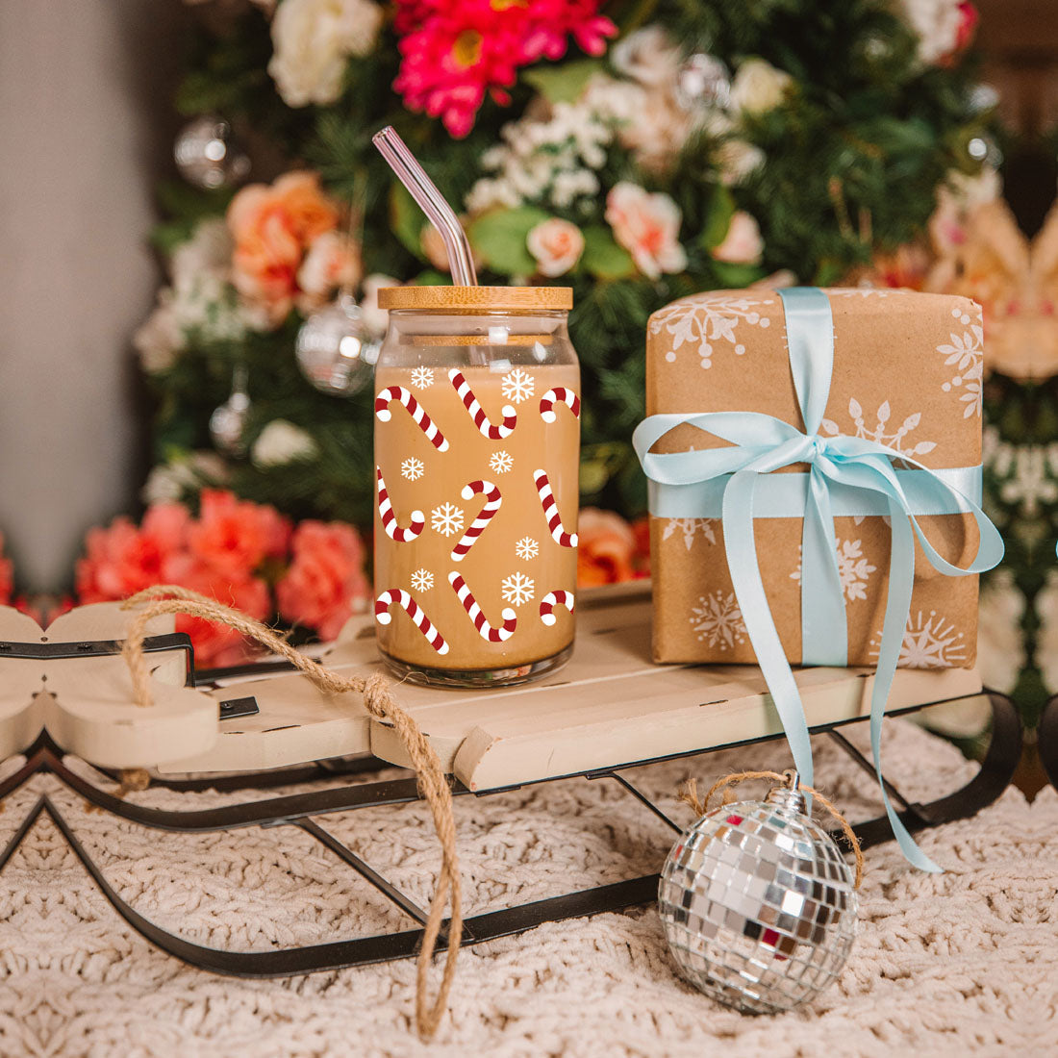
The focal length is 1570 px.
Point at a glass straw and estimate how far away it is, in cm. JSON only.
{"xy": [429, 203], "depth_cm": 59.2}
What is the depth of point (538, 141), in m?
0.79
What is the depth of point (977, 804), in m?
0.68
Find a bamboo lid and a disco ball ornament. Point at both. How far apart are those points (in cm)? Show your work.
Bamboo lid: pixel (476, 297), depth ≈ 56.1 cm
Disco ball ornament: pixel (758, 905), depth ≈ 52.0 cm
Offset across the image ≈ 22.8 cm
Depth offset = 56.1 − 52.0 = 4.1 cm
Total distance = √(offset across the image² + depth offset²) = √(22.8² + 4.1²) = 23.2 cm
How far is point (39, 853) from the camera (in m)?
0.65
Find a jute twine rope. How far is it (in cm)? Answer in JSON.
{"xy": [380, 711], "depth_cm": 55.3}
